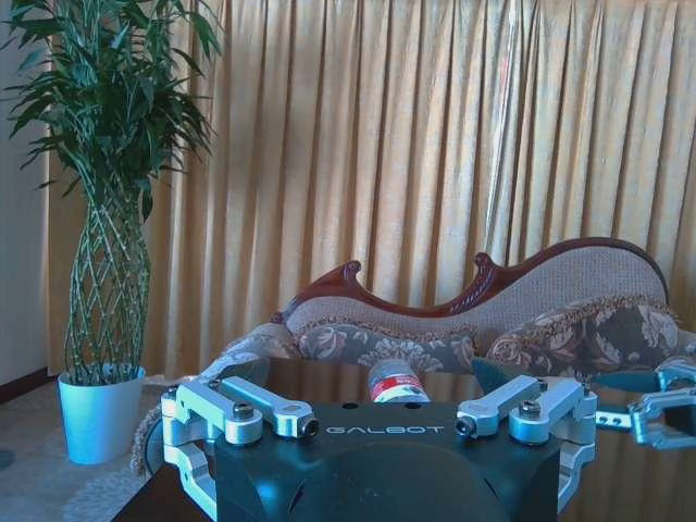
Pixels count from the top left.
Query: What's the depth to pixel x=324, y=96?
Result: Pixel x=324, y=96 sits 2356mm from the camera.
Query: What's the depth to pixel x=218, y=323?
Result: Pixel x=218, y=323 sits 2474mm from the camera.
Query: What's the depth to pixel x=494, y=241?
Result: Pixel x=494, y=241 sits 2355mm from the camera.
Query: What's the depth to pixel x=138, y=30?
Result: Pixel x=138, y=30 sits 1846mm from the camera.
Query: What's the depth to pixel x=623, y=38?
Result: Pixel x=623, y=38 sits 2287mm from the camera.
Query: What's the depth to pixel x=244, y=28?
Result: Pixel x=244, y=28 sits 2338mm from the camera.
